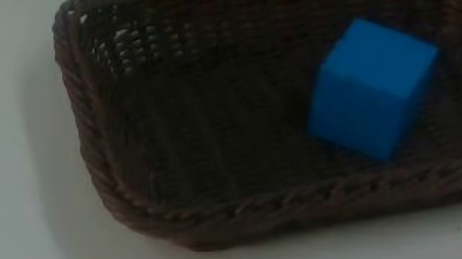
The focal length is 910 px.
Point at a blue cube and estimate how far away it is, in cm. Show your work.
Position in the image: (372, 83)
Endpoints: (348, 147), (392, 30)
Apparent span = √((392 - 348)² + (147 - 30)²) = 125 px
Actual span ≈ 6.8 cm
Depth = focal length · actual span / apparent span = 910 · 6.8 / 125 = 49.5 cm
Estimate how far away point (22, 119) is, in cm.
56.8
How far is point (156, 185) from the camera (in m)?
0.507
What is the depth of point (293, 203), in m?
0.436
